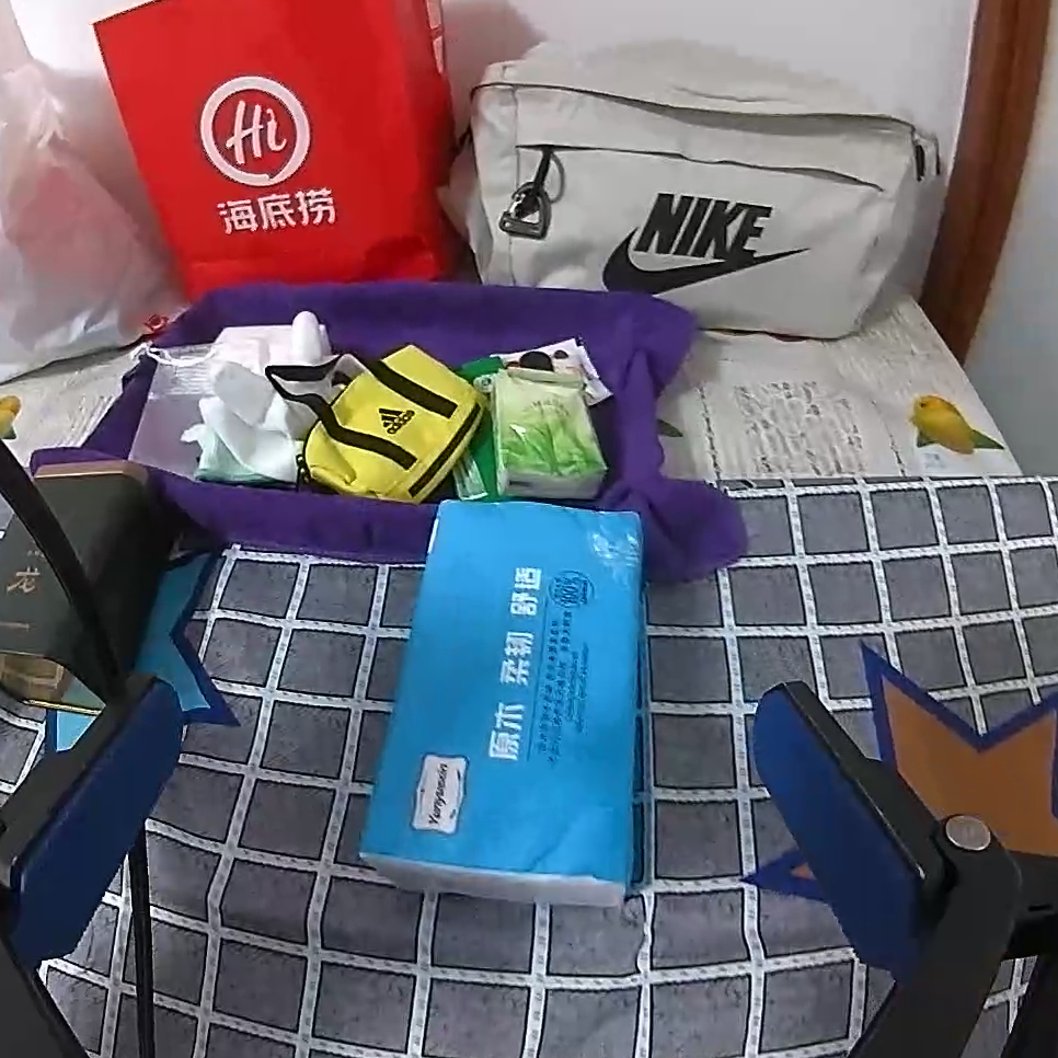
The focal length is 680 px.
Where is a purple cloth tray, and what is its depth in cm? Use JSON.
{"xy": [634, 335], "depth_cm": 41.2}
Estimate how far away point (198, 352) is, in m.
0.416
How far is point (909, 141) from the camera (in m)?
0.377
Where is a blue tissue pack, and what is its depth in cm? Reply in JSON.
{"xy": [507, 770], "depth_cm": 20.6}
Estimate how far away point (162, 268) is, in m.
0.524
